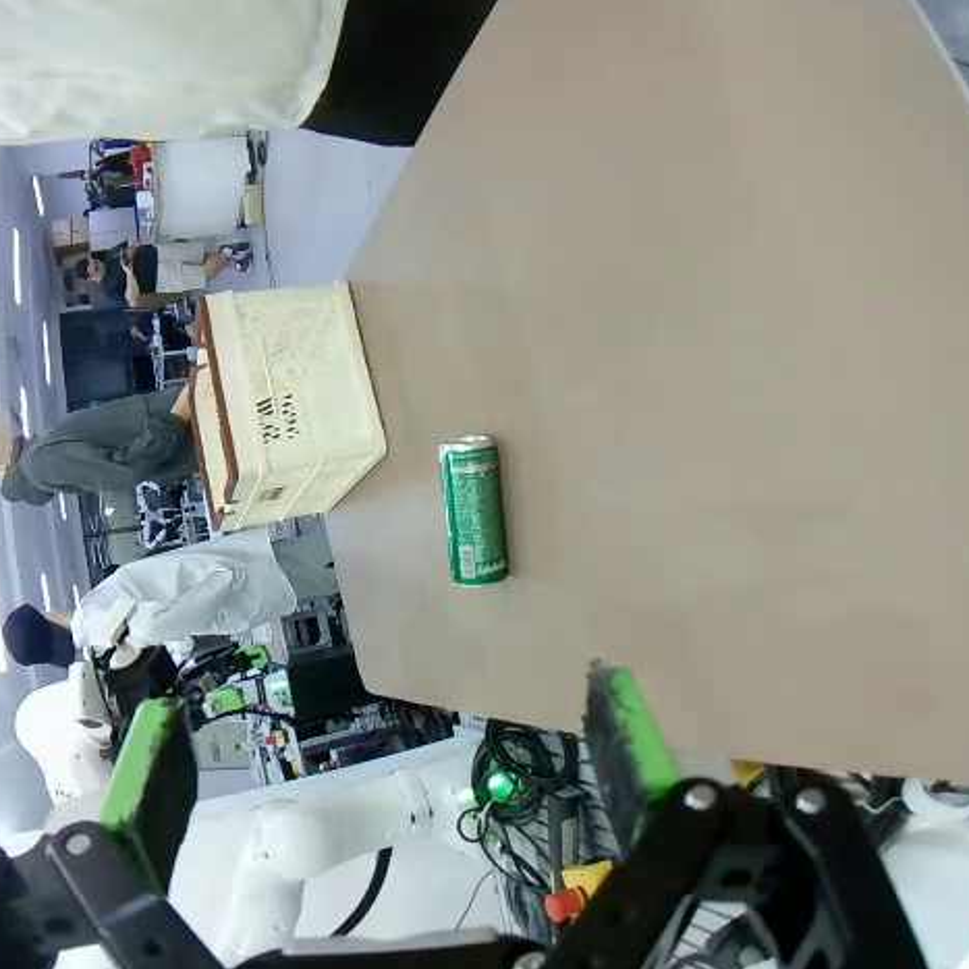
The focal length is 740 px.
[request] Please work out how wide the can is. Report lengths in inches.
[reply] 2.2 in or so.
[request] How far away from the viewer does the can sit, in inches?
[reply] Approximately 26.5 in.
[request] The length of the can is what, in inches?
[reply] 5.5 in or so.
